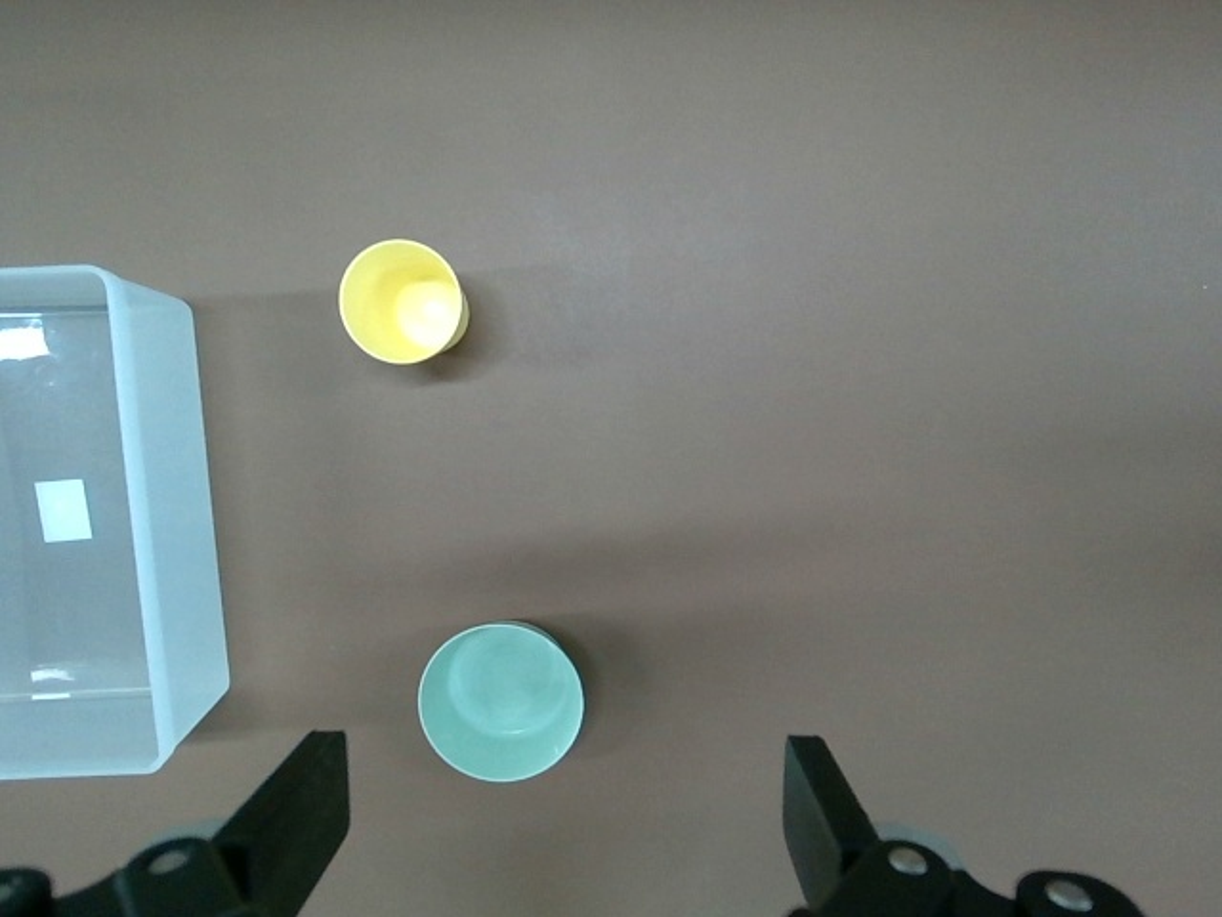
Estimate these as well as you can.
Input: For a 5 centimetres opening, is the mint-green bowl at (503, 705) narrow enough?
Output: nope
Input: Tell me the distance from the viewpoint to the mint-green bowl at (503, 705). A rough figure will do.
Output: 58 centimetres
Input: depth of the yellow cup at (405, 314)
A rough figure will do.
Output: 54 centimetres
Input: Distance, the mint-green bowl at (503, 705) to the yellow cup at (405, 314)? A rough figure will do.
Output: 31 centimetres
